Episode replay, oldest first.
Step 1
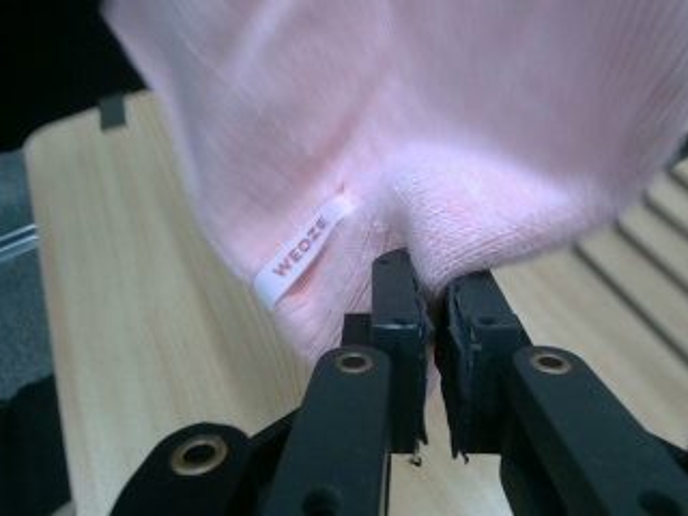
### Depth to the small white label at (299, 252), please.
Close to 13.4 centimeters.

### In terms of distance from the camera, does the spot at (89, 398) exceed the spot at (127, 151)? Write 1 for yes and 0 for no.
0

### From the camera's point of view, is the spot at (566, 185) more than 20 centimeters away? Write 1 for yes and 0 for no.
0

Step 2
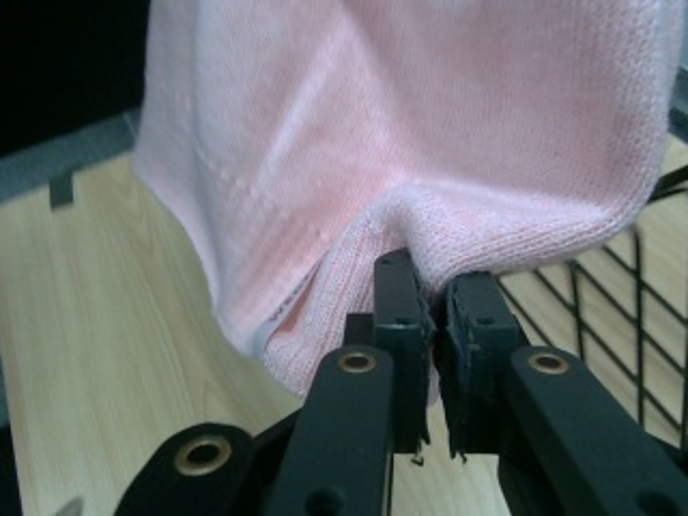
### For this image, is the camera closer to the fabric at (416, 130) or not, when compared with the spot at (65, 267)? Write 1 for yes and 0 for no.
1

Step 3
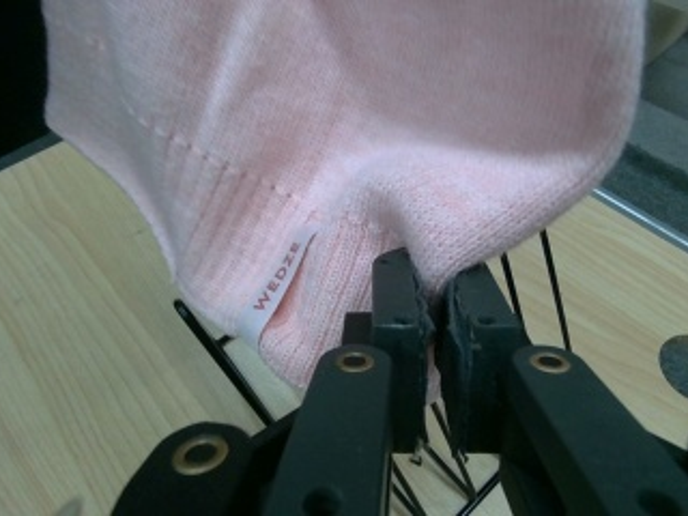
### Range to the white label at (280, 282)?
Somewhere near 14.0 centimeters.

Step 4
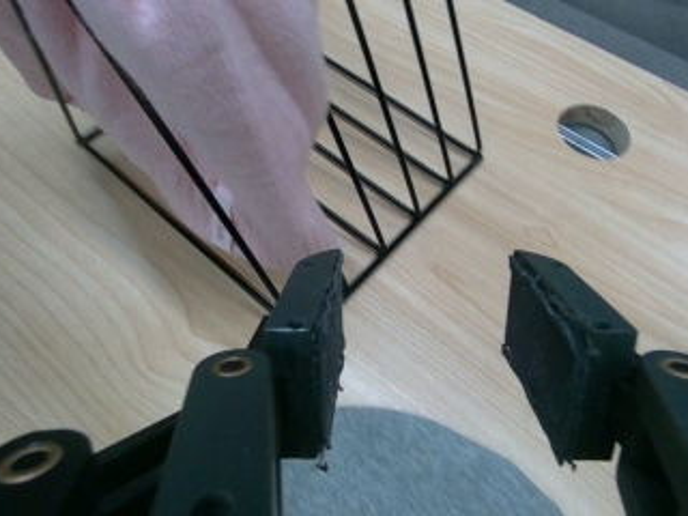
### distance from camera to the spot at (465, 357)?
Its depth is about 22.9 centimeters.

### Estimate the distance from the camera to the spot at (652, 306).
About 23.9 centimeters from the camera.

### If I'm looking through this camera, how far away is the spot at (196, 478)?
About 5.1 centimeters from the camera.

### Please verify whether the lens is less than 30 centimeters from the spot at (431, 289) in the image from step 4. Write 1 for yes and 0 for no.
1

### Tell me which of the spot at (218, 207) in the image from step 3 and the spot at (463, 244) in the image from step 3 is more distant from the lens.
The spot at (218, 207) in the image from step 3 is farther.

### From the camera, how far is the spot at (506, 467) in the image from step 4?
It's roughly 20.1 centimeters from the lens.

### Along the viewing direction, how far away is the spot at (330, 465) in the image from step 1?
About 5.1 centimeters from the camera.

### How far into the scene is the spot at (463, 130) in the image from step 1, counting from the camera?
Maybe 10.5 centimeters.

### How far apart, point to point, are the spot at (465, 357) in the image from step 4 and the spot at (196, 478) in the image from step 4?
19.5 centimeters or so.

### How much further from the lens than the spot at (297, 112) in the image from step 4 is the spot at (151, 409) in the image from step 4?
Around 6.1 centimeters, I think.

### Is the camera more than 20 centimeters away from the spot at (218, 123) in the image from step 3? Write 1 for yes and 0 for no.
0

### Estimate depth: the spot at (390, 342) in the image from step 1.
That's 7.7 centimeters.

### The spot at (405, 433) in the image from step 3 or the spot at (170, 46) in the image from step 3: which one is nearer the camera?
Closer: the spot at (405, 433) in the image from step 3

